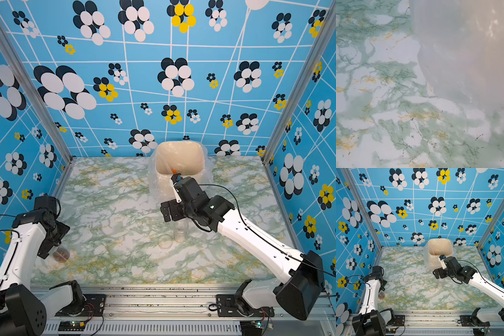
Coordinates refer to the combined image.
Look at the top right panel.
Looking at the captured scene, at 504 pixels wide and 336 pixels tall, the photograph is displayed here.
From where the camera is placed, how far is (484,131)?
0.30m

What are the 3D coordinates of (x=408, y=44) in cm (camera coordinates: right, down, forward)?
(-1.9, -7.1, 40.5)

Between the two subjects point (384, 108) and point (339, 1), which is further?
point (339, 1)

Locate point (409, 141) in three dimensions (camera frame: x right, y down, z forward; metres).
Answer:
(-0.016, 0.092, 0.334)

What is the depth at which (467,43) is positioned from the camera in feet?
0.36

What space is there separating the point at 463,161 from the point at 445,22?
0.24 meters

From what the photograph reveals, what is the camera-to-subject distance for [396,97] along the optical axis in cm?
37.0

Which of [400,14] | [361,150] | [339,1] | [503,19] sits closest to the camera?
[503,19]

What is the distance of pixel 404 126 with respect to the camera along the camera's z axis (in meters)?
0.35

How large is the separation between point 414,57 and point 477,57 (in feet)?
0.94

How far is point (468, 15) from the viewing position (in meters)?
0.10

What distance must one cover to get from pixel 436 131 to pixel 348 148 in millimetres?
164

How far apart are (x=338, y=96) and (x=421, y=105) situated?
173mm

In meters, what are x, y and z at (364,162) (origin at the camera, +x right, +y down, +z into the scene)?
(-0.094, 0.128, 0.345)

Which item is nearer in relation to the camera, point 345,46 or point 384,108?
point 384,108

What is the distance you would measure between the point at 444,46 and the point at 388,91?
0.27 m

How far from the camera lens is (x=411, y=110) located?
353 millimetres

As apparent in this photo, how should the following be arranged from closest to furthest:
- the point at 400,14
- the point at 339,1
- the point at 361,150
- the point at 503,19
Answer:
the point at 503,19
the point at 361,150
the point at 400,14
the point at 339,1

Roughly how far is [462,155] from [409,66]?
0.599 feet

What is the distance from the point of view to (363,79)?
40.7cm

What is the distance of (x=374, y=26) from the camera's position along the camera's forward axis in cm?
44.6

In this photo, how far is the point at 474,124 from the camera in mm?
311
